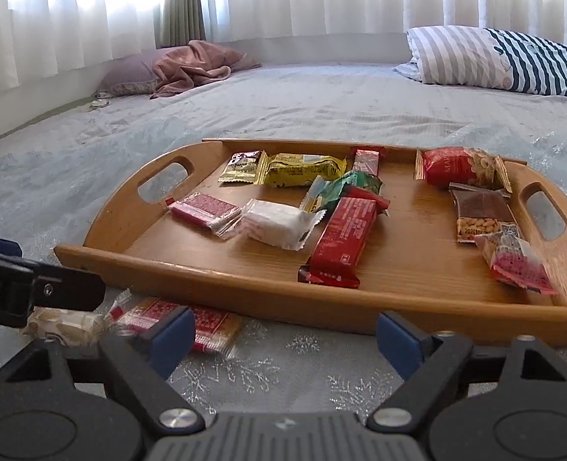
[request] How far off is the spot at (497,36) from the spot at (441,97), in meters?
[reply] 0.592m
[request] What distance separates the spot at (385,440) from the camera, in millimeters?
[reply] 50mm
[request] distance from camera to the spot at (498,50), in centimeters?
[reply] 96.1cm
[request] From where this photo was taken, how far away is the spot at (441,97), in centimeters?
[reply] 79.6cm
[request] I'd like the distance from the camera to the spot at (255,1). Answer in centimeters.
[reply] 151.8cm
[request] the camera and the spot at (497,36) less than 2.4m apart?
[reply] Yes
